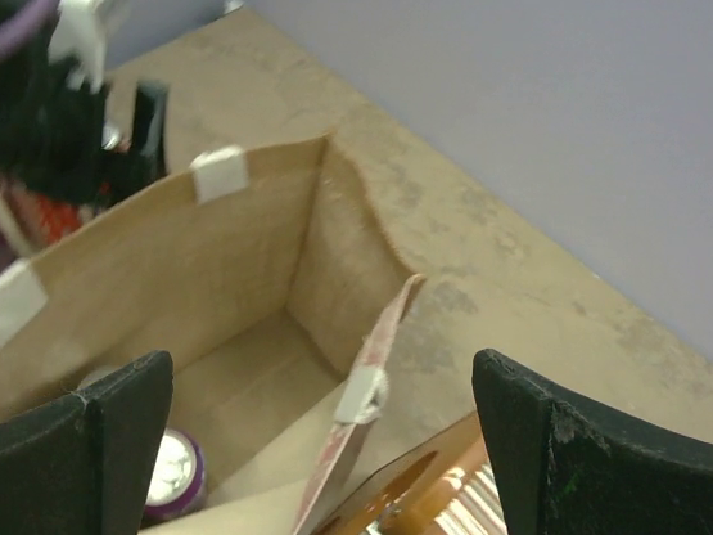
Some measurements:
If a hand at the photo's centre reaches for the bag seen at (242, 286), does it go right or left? left
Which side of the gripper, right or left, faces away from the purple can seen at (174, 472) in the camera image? right
